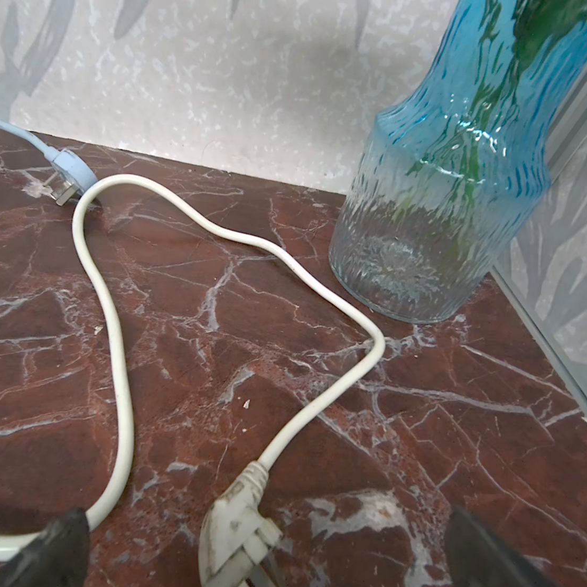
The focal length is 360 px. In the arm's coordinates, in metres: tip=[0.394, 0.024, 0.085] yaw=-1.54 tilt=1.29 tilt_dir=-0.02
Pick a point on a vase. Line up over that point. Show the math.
Vase: at (450, 183)
Where the gripper would land: (244, 573)
Offset right in the image ≈ 0.109 m
Offset up in the image ≈ 0.179 m
Image right, in the arm's axes = (cos(yaw), sin(yaw)) = (cos(-1.54), sin(-1.54)) = (0.031, -1.000)
Image up, in the arm's axes = (-sin(yaw), cos(yaw)) = (1.000, 0.031)
Move = offset right * image right + offset up * image up = 0.109 * (0.031, -1.000) + 0.179 * (1.000, 0.031) = (0.182, -0.103) m
Target = tip + move = (0.394, 0.024) + (0.182, -0.103) = (0.576, -0.079) m
Length of the move = sqrt(0.182^2 + (-0.103)^2) = 0.209 m
Lined up already (within 0.02 m)? 0.209 >= 0.02, so no
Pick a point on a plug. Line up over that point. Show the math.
Plug: at (239, 536)
Where the gripper would land: (244, 573)
Offset right in the image ≈ -0.003 m
Offset up in the image ≈ 0.012 m
Image right, in the arm's axes = (cos(yaw), sin(yaw)) = (cos(-1.54), sin(-1.54)) = (0.031, -1.000)
Image up, in the arm's axes = (-sin(yaw), cos(yaw)) = (1.000, 0.031)
Move = offset right * image right + offset up * image up = -0.003 * (0.031, -1.000) + 0.012 * (1.000, 0.031) = (0.012, 0.003) m
Target = tip + move = (0.394, 0.024) + (0.012, 0.003) = (0.406, 0.027) m
Length of the move = sqrt(0.012^2 + 0.003^2) = 0.012 m
Lined up already (within 0.02 m)? 0.012 < 0.02, so yes
